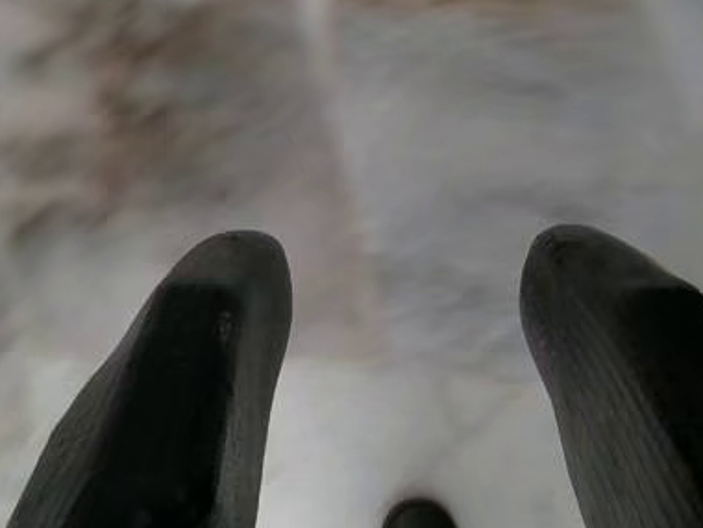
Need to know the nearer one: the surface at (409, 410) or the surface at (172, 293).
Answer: the surface at (172, 293)
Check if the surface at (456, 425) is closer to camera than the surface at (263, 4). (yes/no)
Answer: yes
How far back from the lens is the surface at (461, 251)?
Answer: around 709 millimeters
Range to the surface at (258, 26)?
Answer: around 776 millimeters
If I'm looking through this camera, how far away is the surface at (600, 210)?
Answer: around 755 millimeters
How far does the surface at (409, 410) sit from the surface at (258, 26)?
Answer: around 417 millimeters
